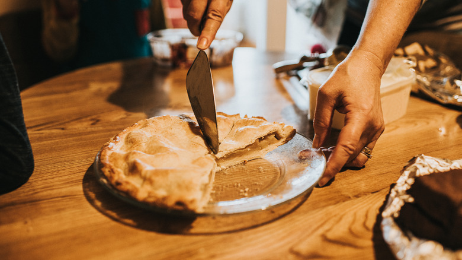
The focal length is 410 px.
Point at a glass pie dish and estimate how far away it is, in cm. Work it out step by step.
Location: (250, 181)
Endpoints: (112, 194), (323, 169)
Apparent span = sqrt((323 - 112)**2 + (194 - 169)**2) = 212 px
Actual span ~ 22.2 cm
Distance = focal length * actual span / apparent span = 410 * 22.2 / 212 = 42.9 cm
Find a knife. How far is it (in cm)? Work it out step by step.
Location: (202, 98)
Endpoints: (199, 51), (214, 153)
Apparent span = sqrt((214 - 199)**2 + (153 - 51)**2) = 103 px
Actual span ~ 12.4 cm
Distance = focal length * actual span / apparent span = 410 * 12.4 / 103 = 49.4 cm
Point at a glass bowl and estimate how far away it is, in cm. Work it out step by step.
Location: (188, 50)
Endpoints: (151, 47), (236, 46)
Apparent span = sqrt((236 - 151)**2 + (47 - 46)**2) = 85 px
Actual span ~ 17.7 cm
Distance = focal length * actual span / apparent span = 410 * 17.7 / 85 = 85.4 cm
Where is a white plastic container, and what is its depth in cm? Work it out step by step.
Location: (388, 90)
Endpoints: (309, 94), (411, 86)
Apparent span = sqrt((411 - 309)**2 + (94 - 86)**2) = 102 px
Actual span ~ 14.6 cm
Distance = focal length * actual span / apparent span = 410 * 14.6 / 102 = 58.7 cm
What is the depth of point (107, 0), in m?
1.08
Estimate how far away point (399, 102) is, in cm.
59.1
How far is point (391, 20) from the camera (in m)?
0.52
